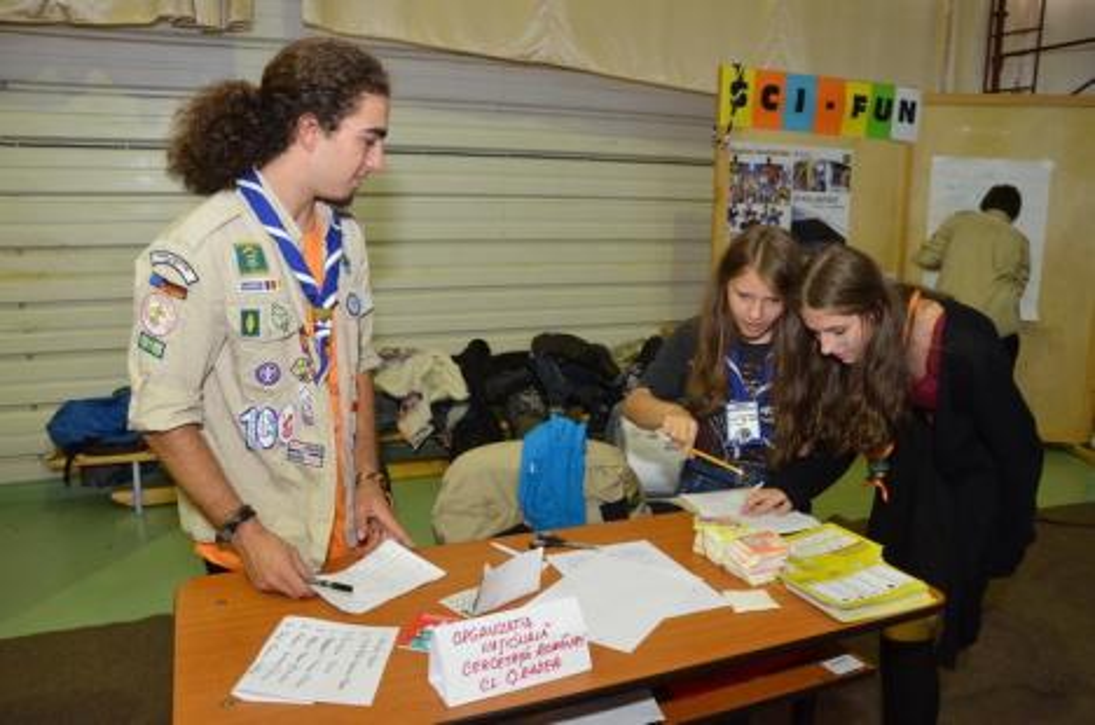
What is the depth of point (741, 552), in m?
1.67
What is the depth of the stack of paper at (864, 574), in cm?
160.1
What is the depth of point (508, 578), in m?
1.50
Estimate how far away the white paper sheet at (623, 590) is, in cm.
157.3
